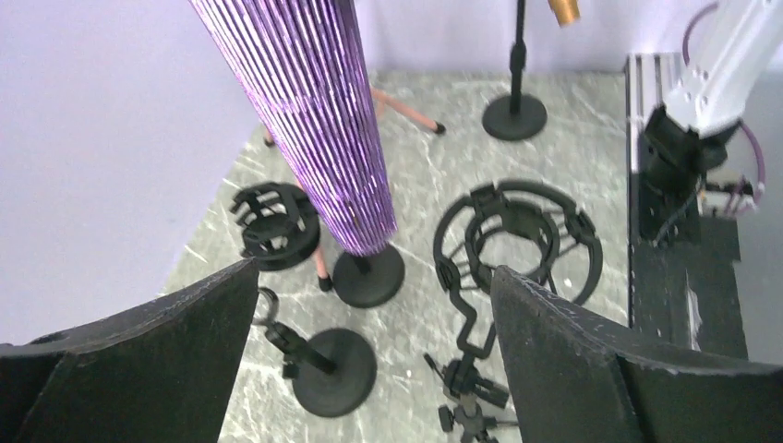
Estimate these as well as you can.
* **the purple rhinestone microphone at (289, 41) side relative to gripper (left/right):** left
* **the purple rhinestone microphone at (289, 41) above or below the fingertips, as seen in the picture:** above
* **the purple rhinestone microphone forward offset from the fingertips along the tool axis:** 1.8 centimetres
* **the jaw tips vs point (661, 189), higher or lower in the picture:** lower
